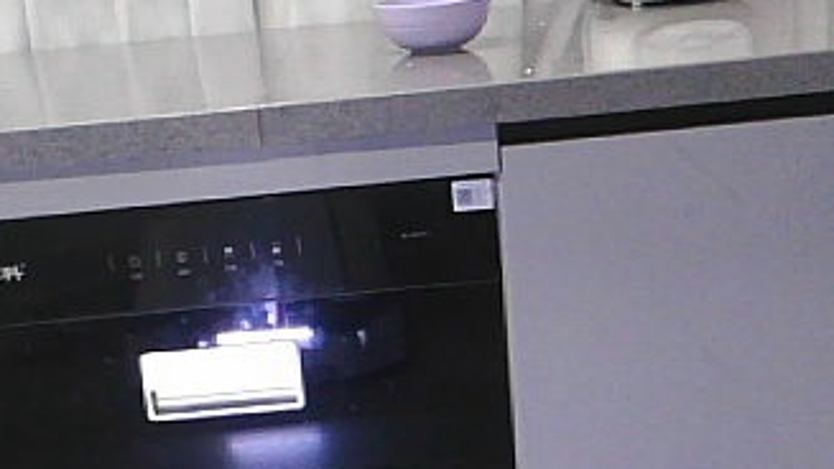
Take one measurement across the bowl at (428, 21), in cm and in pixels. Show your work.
True size ≈ 11.5 cm
Edges: (378, 21), (483, 21)
Size in the image = 483 - 378 = 105 px
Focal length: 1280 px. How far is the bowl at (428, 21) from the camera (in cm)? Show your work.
Depth = focal length · true size / size in the image = 1280 · 11.5 / 105 = 140.2 cm
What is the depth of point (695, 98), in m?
1.214
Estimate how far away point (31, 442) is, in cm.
134.1
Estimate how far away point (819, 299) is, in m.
1.290
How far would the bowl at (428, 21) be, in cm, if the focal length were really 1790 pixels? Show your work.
Depth = focal length · true size / size in the image = 1790 · 11.5 / 105 = 196.0 cm
